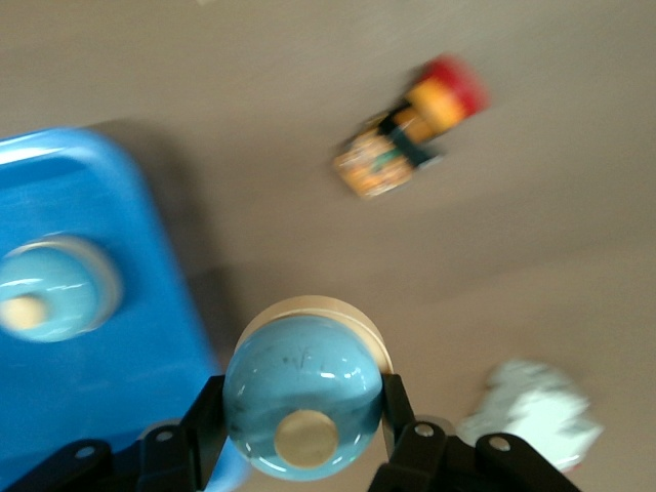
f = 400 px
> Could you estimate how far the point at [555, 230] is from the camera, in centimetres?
26.2 centimetres
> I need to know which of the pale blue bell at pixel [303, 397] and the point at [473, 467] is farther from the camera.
the pale blue bell at pixel [303, 397]
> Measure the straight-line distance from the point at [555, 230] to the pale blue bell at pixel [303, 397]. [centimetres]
21.8 centimetres
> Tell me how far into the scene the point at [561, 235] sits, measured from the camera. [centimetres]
26.4 centimetres
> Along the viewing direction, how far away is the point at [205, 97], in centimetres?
22.4 centimetres
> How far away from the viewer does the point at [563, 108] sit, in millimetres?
236 millimetres
